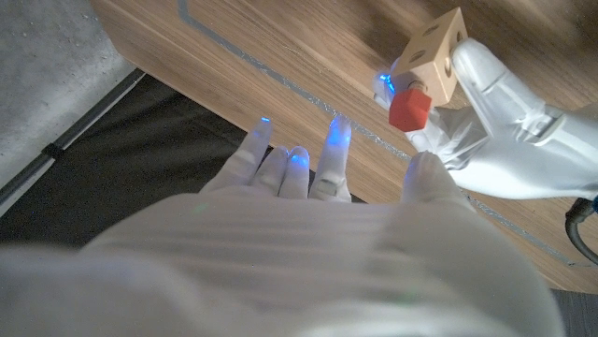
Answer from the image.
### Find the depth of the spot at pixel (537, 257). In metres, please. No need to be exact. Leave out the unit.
0.55

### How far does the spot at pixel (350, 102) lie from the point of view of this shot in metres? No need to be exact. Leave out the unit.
0.37

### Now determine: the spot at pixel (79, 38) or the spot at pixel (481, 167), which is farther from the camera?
spot at pixel (79, 38)

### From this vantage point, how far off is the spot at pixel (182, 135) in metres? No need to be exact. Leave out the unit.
0.55

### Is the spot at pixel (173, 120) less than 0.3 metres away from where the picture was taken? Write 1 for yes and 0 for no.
0

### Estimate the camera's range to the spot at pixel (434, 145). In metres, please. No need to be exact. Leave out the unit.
0.17

